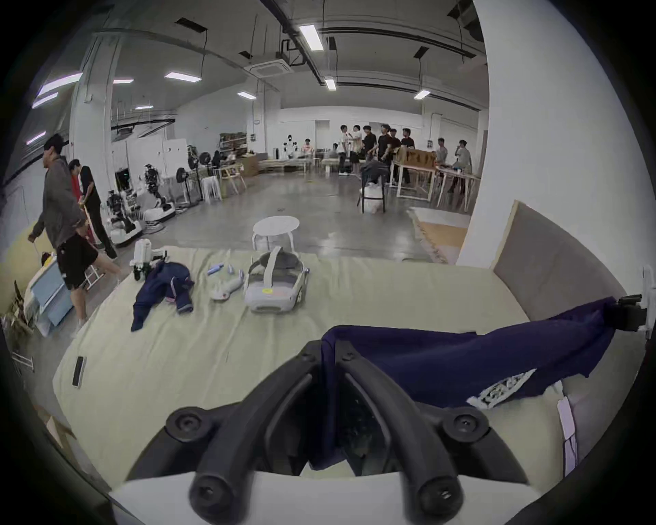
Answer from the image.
Determine the distance from the crumpled blue garment near x=163, y=287 to the pale green bed sheet near x=198, y=354. Roughly is fine. -> 359 mm.
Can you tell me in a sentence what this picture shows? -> A black gripper holds a dark blue garment over a bed with a pale green sheet, while people stand and walk around a large workshop-like room behind it.
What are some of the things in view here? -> Bed, headset, phone, dark blue garments, round stool, people
Is the camera more than 1000 mm away from the crumpled blue garment near x=163, y=287? Answer yes or no. -> No.
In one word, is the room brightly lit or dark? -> Bright
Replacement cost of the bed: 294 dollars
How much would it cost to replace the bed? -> 294 dollars
